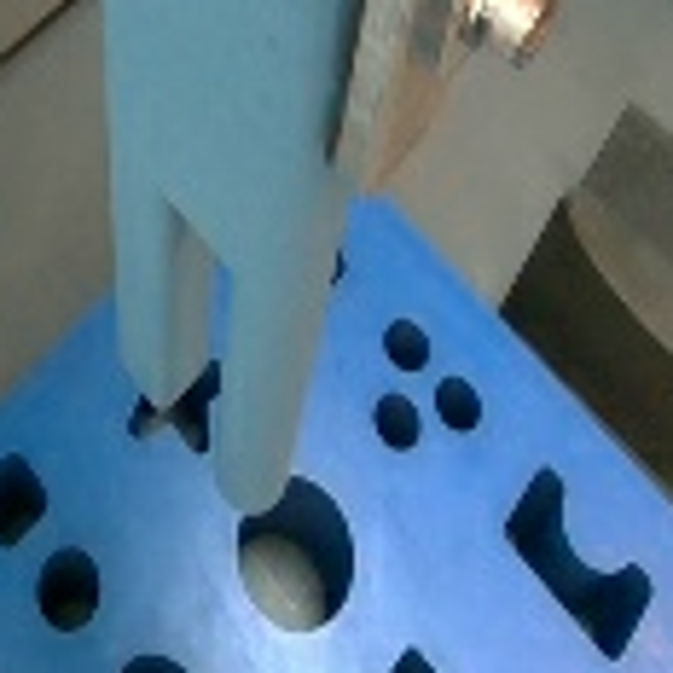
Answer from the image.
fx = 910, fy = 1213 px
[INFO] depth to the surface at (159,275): 206 mm
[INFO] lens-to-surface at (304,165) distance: 144 mm
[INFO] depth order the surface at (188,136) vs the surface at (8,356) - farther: the surface at (8,356)
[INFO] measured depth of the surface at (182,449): 346 mm
